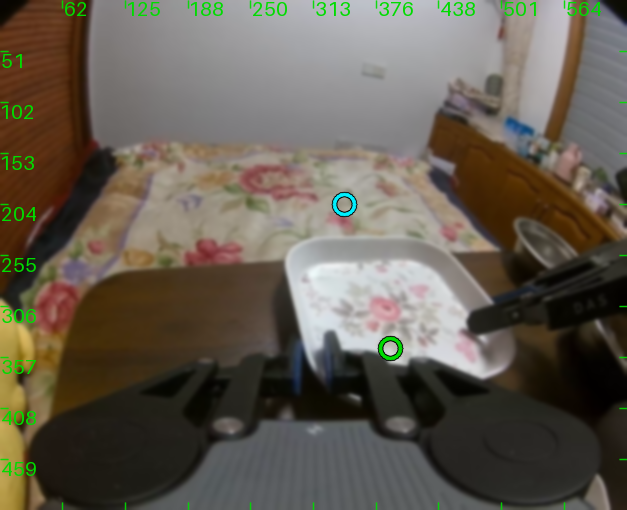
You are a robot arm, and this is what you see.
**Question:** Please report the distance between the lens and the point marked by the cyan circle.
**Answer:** about 90.0 centimeters

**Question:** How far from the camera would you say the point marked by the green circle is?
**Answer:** about 18.1 centimeters

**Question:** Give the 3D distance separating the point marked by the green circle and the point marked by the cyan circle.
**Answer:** about 76.8 centimeters

